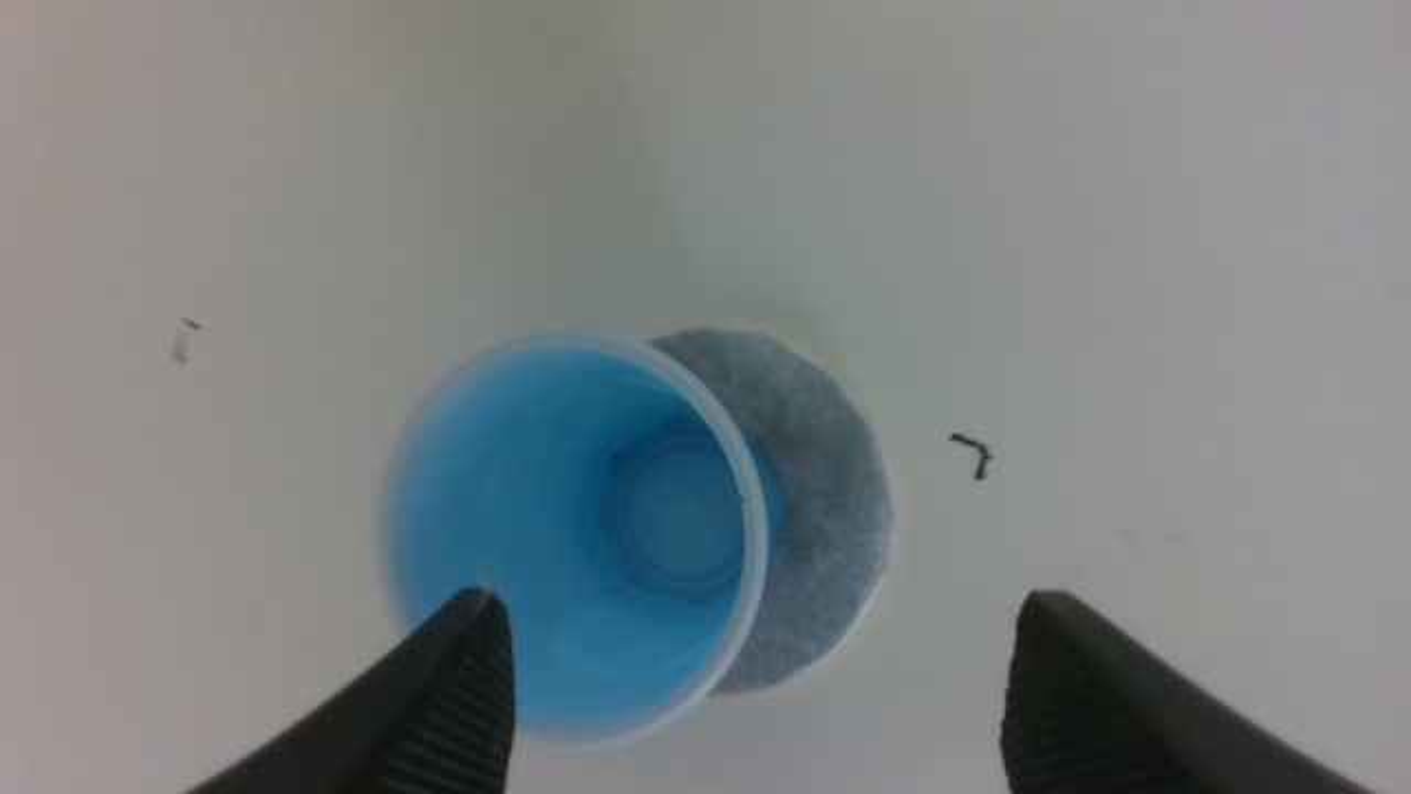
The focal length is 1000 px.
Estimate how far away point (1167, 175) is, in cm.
23.6
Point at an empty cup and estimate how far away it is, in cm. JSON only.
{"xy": [578, 530], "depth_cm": 24.9}
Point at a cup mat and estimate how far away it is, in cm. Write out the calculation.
Position in the image: (814, 512)
Opposite edges: (757, 334), (813, 660)
Size in pixels = √((813 - 757)² + (660 - 334)²) = 331 px
Real size ≈ 8.4 cm
Distance from the camera = focal length × real size / size in pixels = 1000 × 8.4 / 331 = 25.4 cm
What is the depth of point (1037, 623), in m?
0.108
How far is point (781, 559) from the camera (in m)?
0.250
